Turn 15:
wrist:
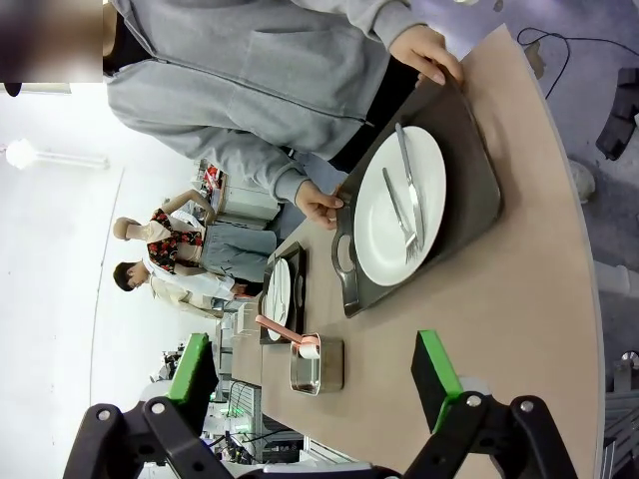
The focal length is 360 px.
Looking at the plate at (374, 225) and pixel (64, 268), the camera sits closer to the plate at (374, 225).
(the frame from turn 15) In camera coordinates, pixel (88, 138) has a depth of 4.53 metres.
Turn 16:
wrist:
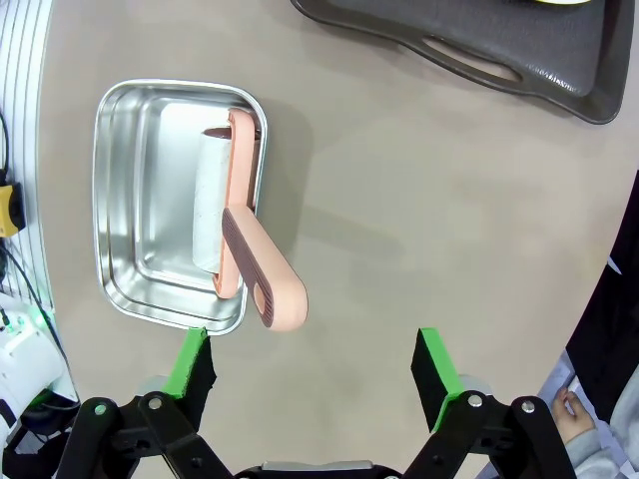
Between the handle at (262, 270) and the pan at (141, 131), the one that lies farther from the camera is the pan.
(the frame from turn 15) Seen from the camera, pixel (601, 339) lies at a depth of 0.25 metres.
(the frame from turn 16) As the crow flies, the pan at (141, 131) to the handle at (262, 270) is 0.19 metres.
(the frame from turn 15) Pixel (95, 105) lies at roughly 4.13 metres from the camera.
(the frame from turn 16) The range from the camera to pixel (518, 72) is 0.23 metres.
